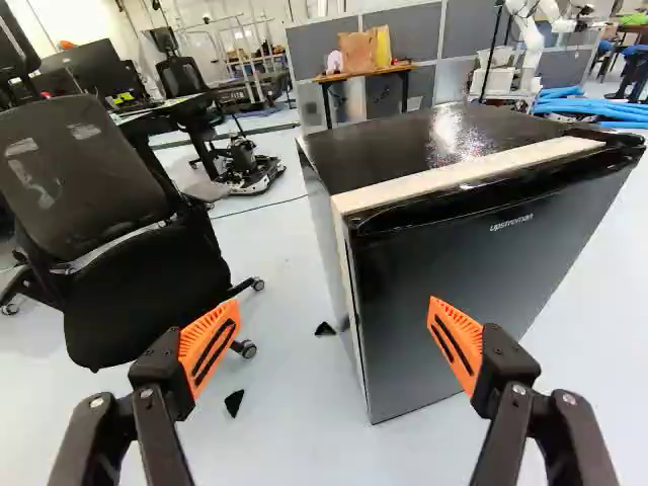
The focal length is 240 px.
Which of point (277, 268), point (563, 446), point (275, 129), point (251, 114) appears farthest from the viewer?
point (251, 114)

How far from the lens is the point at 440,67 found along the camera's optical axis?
256.8cm

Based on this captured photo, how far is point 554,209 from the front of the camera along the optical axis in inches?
13.43

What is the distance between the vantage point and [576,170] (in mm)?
315

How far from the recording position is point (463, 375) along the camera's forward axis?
5.23 inches

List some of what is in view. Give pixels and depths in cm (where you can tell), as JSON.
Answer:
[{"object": "black fridge", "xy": [446, 294]}, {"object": "black office chair", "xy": [143, 274], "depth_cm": 74.6}]

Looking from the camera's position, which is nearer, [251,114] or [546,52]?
[546,52]

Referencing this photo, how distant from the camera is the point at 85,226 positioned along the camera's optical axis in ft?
2.24

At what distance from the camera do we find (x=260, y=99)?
15.686ft

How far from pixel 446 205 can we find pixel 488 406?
0.757 ft

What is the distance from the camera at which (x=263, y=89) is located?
473.3 centimetres

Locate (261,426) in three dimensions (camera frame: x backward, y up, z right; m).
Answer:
(-0.806, -0.584, -0.243)

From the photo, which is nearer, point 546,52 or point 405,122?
point 405,122

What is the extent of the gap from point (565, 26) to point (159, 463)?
3.07 m

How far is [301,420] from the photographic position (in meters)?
0.81

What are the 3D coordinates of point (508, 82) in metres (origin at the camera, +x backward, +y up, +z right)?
(-2.083, 1.507, 1.543)

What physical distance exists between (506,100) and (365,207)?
2.77 m

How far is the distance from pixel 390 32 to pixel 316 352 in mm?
2984
